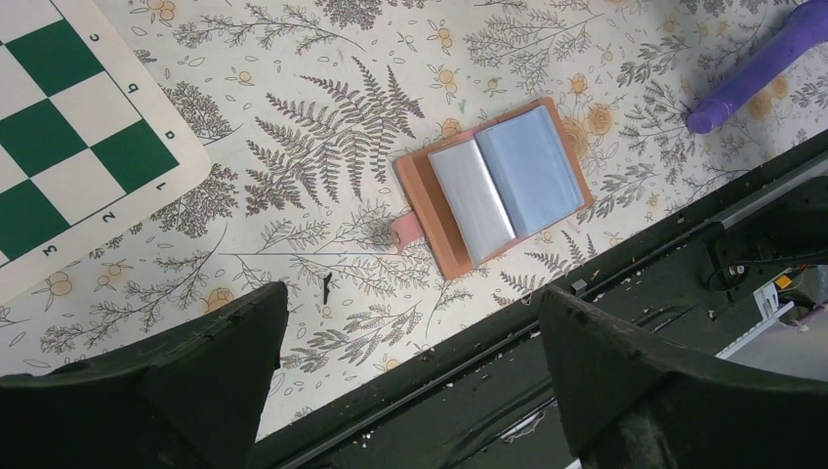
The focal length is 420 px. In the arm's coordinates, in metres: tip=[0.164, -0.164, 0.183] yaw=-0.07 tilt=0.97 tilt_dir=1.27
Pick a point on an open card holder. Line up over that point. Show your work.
Open card holder: at (498, 186)
Going straight down, the gripper lands at: (339, 278)
Gap right in the picture ≈ 0.127 m
Gap up in the picture ≈ 0.075 m
Picture right, in the arm's axes = (cos(yaw), sin(yaw)) = (cos(-0.07), sin(-0.07)) = (0.998, -0.070)
Picture up, in the arm's axes = (-sin(yaw), cos(yaw)) = (0.070, 0.998)
Move = gap right × picture right + gap up × picture up = 0.127 × (0.998, -0.070) + 0.075 × (0.070, 0.998) = (0.132, 0.066) m
Target = tip + move = (0.164, -0.164) + (0.132, 0.066) = (0.296, -0.098) m
Length of the move = √(0.132² + 0.066²) = 0.148 m
Lined up before the move (within 0.02 m)? 0.148 ≥ 0.02, so no
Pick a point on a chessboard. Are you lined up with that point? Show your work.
Chessboard: at (69, 127)
Going straight down, the gripper lands at: (339, 278)
Gap right in the picture ≈ -0.173 m
Gap up in the picture ≈ 0.097 m
Picture right, in the arm's axes = (cos(yaw), sin(yaw)) = (cos(-0.07), sin(-0.07)) = (0.998, -0.070)
Picture up, in the arm's axes = (-sin(yaw), cos(yaw)) = (0.070, 0.998)
Move = gap right × picture right + gap up × picture up = -0.173 × (0.998, -0.070) + 0.097 × (0.070, 0.998) = (-0.166, 0.109) m
Target = tip + move = (0.164, -0.164) + (-0.166, 0.109) = (-0.002, -0.055) m
Length of the move = √((-0.166)² + 0.109²) = 0.199 m
Lined up (within 0.02 m)? 0.199 ≥ 0.02, so no
